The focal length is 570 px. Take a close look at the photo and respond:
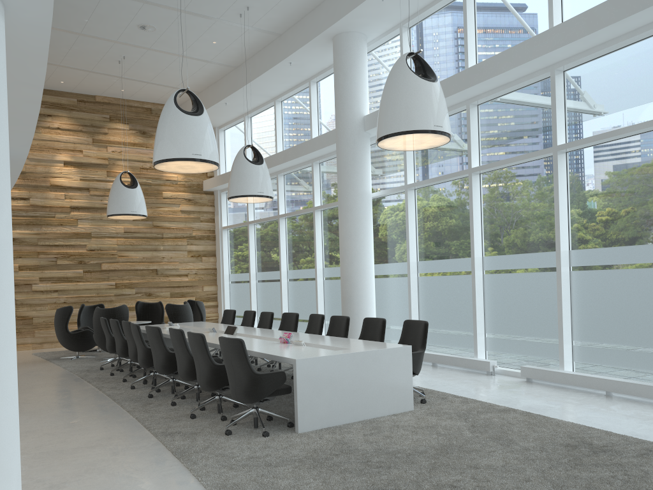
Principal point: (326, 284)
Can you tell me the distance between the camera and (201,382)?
6320 mm

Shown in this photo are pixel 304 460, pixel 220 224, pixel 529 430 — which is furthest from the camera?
pixel 220 224

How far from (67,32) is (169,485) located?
10559mm

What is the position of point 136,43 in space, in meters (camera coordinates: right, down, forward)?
(-4.07, -5.14, 12.09)

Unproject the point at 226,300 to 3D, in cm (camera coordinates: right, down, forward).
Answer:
(-296, 49, 1676)

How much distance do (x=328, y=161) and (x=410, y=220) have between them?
10.7 feet

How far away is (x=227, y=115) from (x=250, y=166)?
19.3ft

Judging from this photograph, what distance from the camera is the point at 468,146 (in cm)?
897

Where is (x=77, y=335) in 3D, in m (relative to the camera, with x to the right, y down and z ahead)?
(-5.23, 1.09, 11.87)

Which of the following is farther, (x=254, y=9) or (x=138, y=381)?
(x=254, y=9)

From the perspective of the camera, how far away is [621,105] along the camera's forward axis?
22.7 ft

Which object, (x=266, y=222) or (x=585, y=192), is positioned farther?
(x=266, y=222)

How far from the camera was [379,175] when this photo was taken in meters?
11.2

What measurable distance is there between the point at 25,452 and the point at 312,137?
9.44 metres

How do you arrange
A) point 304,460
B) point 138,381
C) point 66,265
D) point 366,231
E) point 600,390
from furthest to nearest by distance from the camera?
point 66,265
point 366,231
point 138,381
point 600,390
point 304,460

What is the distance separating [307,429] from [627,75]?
18.5 feet

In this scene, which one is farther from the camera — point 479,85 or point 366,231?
point 366,231

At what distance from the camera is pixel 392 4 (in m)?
9.61

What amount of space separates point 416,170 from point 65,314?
25.5 ft

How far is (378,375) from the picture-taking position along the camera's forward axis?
6.08 meters

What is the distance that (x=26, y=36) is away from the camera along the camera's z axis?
11.7 feet

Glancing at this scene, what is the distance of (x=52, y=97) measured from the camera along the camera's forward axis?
1469 cm

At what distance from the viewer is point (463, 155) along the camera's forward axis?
930 cm
